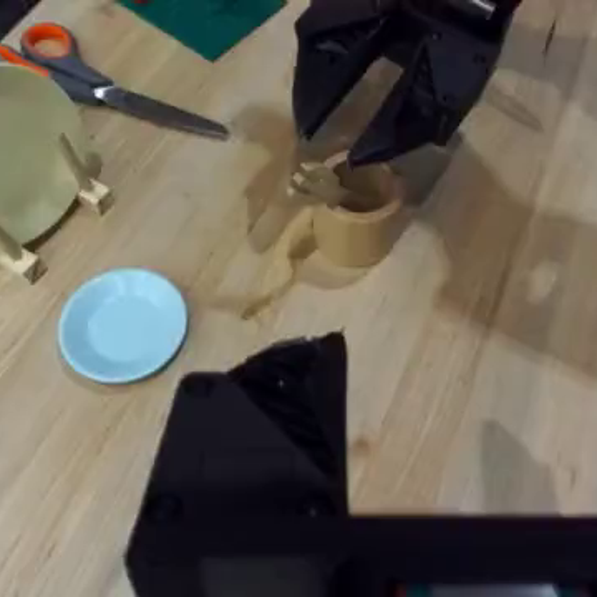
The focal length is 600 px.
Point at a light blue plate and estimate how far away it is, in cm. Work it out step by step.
Pixel: (123, 322)
Edge pixels: (58, 325), (186, 325)
Span in the image = 186 - 58 = 128 px
True span ≈ 7.8 cm
Distance from the camera = focal length × true span / span in the image = 600 × 7.8 / 128 = 36.6 cm
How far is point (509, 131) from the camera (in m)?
0.487
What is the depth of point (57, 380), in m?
0.373
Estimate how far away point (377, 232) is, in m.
0.389
